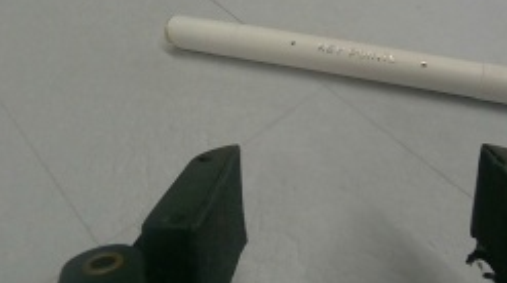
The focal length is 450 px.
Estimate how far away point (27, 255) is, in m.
0.13
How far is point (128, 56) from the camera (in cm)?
17.8
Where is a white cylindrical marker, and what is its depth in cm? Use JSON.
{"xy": [362, 62], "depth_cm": 15.9}
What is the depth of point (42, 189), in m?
0.14
